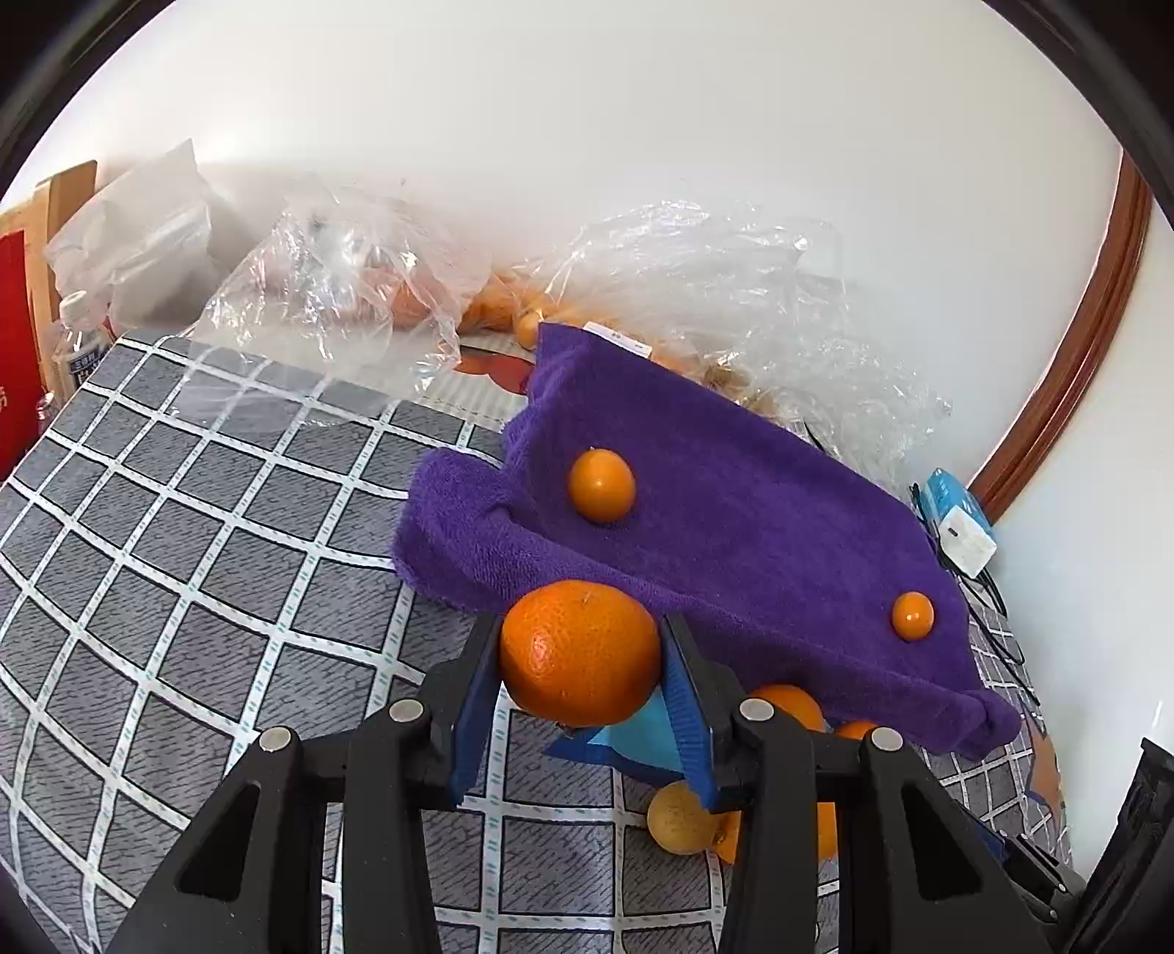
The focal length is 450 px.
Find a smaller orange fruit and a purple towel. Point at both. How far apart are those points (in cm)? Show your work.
Smaller orange fruit: at (601, 485), depth: about 20.5 cm
Purple towel: at (784, 558), depth: about 25.9 cm
Offset in the image plane: about 12.4 cm
Depth offset = 25.9 - 20.5 = 5.4 cm
Straight-line distance = sqrt(offset in the image plane^2 + depth offset^2) = sqrt(12.4^2 + 5.4^2) = 13.5 cm
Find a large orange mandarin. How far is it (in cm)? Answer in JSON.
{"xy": [580, 647], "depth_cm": 9.9}
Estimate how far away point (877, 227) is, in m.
0.324
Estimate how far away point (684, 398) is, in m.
0.309
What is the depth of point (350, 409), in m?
0.207
